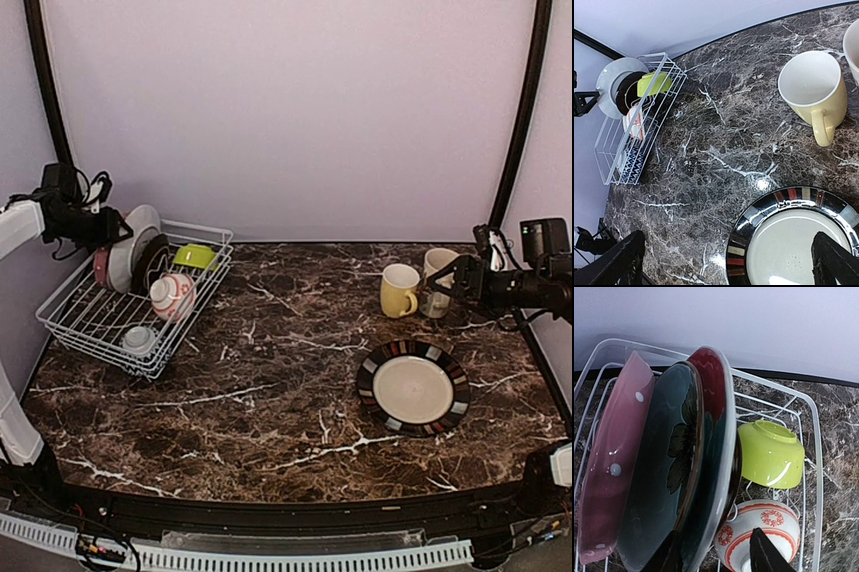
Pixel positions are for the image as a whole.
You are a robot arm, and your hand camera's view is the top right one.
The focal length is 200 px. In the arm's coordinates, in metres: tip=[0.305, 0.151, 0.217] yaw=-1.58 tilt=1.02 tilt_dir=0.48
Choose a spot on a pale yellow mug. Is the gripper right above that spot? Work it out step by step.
Pale yellow mug: pixel (809, 86)
Going straight down, the gripper lands at: (818, 228)
Error right in the picture ≈ 0.028 m (measured in the arm's xy plane; from this camera angle, the point appears left of the landing spot)
Error up in the picture ≈ 0.181 m
Picture right, in the arm's axes = (cos(yaw), sin(yaw)) = (cos(-1.58), sin(-1.58)) = (-0.009, -1.000)
Picture up, in the arm's axes = (-sin(yaw), cos(yaw)) = (1.000, -0.009)
Move = error right * picture right + error up * picture up = 0.028 * (-0.009, -1.000) + 0.181 * (1.000, -0.009) = (0.181, -0.030) m
Target = tip + move = (0.305, 0.151) + (0.181, -0.030) = (0.486, 0.121) m
Distance to move = sqrt(0.181^2 + (-0.030)^2) = 0.183 m
Lined up (within 0.02 m)? 0.183 >= 0.02, so no
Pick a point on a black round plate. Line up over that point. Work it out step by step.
Black round plate: pixel (800, 237)
Going straight down, the gripper lands at: (818, 228)
Error right in the picture ≈ -0.028 m
Error up in the picture ≈ -0.011 m
Picture right, in the arm's axes = (cos(yaw), sin(yaw)) = (cos(-1.58), sin(-1.58)) = (-0.009, -1.000)
Picture up, in the arm's axes = (-sin(yaw), cos(yaw)) = (1.000, -0.009)
Move = error right * picture right + error up * picture up = -0.028 * (-0.009, -1.000) + (-0.011) * (1.000, -0.009) = (-0.011, 0.028) m
Target = tip + move = (0.305, 0.151) + (-0.011, 0.028) = (0.294, 0.179) m
Distance to move = sqrt((-0.011)^2 + 0.028^2) = 0.030 m
Lined up already (within 0.02 m)? 0.030 >= 0.02, so no
